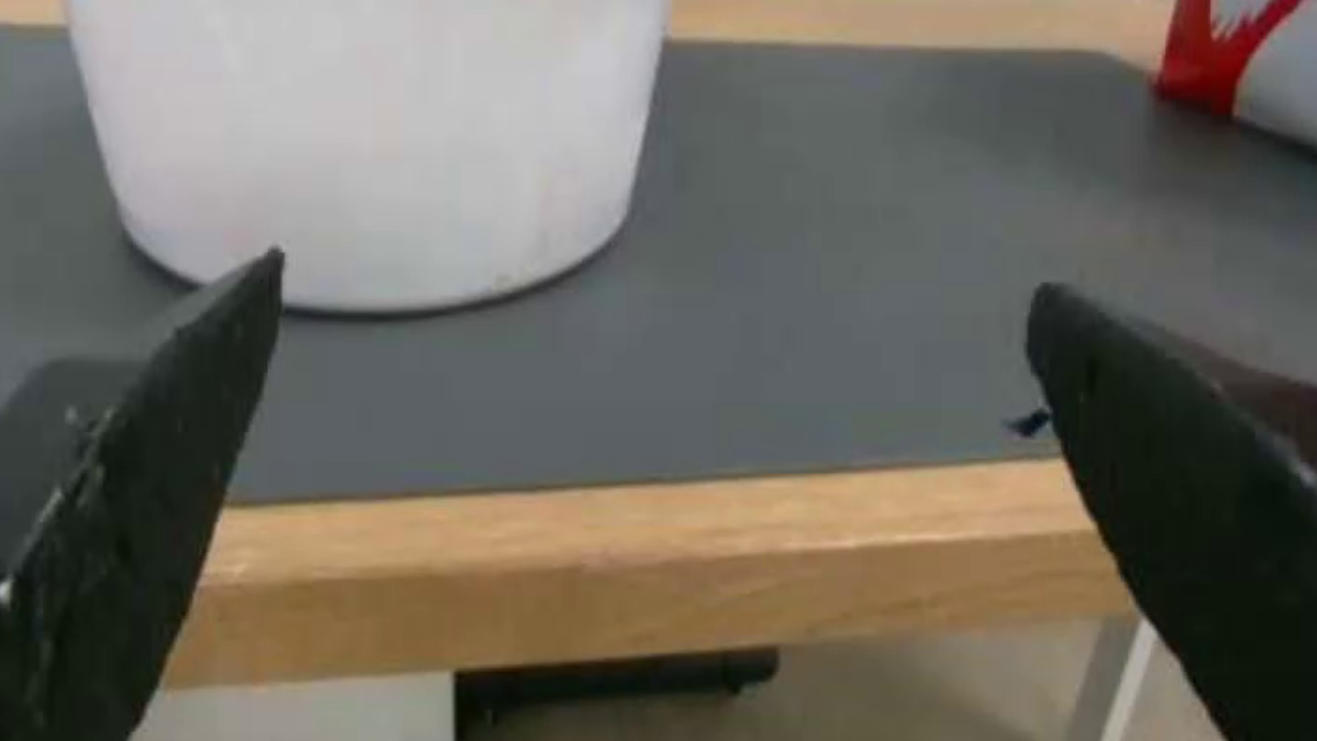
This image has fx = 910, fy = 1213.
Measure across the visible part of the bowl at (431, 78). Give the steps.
Actual size ≈ 18.4 cm
Edges: (74, 57), (653, 91)
Size in pixels = √((653 - 74)² + (91 - 57)²) = 580 px
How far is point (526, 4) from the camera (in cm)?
26.5
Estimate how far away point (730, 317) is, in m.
0.308
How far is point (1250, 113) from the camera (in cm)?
50.4
